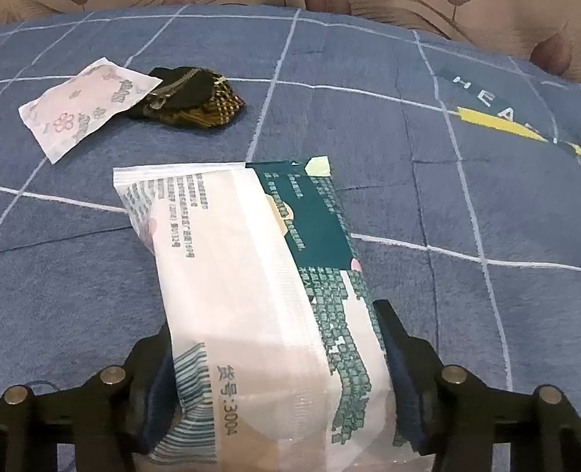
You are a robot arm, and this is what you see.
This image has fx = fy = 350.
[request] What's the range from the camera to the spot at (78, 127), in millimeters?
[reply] ~166 millimeters
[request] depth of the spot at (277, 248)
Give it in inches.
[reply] ~4.2 inches
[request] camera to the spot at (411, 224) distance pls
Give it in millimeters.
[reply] ~158 millimeters
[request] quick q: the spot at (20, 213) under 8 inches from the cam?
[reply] yes
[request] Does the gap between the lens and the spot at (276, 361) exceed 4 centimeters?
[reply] yes
